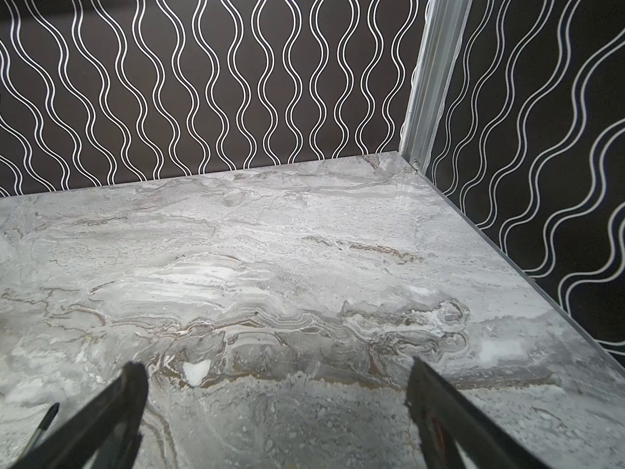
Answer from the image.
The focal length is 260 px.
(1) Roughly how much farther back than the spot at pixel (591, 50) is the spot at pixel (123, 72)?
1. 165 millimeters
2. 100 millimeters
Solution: 2.
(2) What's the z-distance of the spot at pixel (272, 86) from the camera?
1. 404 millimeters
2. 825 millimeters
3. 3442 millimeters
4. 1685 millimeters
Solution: 1.
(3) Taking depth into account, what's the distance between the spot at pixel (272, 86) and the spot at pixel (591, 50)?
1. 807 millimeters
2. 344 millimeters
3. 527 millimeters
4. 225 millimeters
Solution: 2.
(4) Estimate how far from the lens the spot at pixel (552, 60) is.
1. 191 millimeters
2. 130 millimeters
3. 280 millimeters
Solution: 3.
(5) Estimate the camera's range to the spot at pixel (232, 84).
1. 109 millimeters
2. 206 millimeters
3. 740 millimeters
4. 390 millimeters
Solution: 4.
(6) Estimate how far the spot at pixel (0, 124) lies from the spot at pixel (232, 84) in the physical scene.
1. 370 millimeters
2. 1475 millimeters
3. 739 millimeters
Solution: 1.
